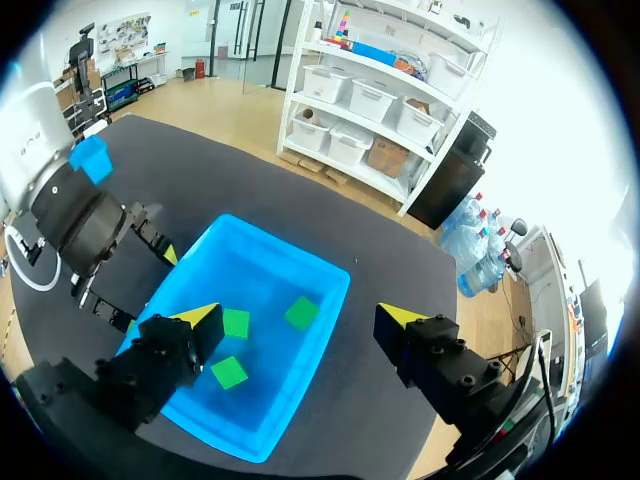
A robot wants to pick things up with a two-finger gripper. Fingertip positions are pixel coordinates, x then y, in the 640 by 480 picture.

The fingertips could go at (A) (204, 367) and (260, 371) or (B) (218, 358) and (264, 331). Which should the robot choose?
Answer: A

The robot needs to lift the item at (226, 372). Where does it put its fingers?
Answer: [[213, 381], [251, 361]]

